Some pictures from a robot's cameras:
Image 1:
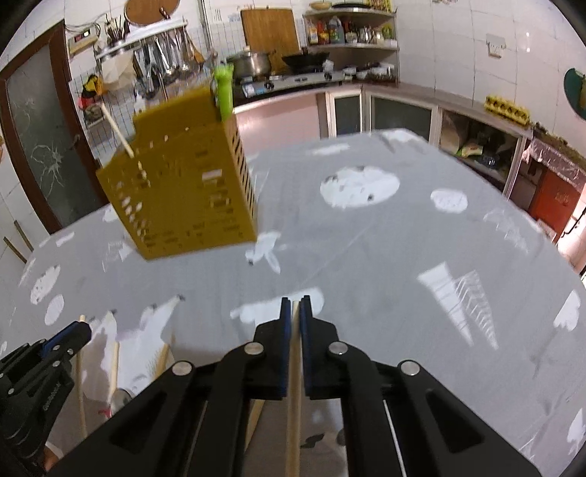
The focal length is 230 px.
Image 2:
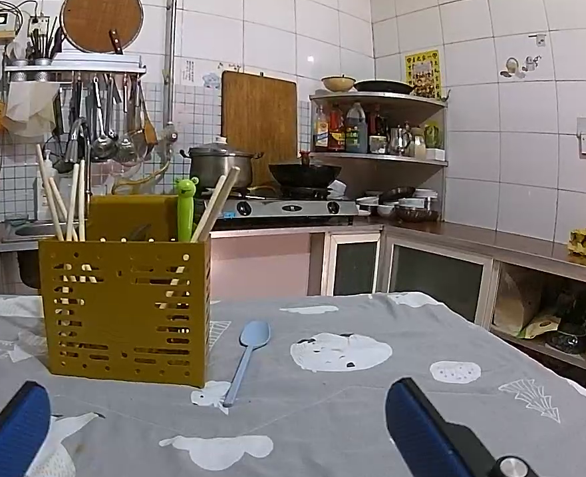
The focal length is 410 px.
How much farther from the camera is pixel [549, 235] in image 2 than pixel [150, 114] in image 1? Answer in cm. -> 144.8 centimetres.
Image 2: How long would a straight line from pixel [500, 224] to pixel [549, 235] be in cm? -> 28.1 centimetres.
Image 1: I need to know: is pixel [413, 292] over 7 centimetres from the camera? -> Yes.
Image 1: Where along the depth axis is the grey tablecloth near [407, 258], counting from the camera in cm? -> 20.4 centimetres.
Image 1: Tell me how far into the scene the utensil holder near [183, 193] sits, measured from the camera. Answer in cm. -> 20.6 centimetres.
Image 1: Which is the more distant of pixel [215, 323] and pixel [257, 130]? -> Pixel [257, 130].
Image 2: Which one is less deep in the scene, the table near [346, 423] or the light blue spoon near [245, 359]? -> The table.
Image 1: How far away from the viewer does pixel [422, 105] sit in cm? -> 100.2 centimetres.
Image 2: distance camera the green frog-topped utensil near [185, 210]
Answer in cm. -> 39.2 centimetres.
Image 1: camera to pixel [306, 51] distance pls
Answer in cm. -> 122.4 centimetres.
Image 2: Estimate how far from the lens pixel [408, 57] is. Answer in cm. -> 222.8 centimetres.
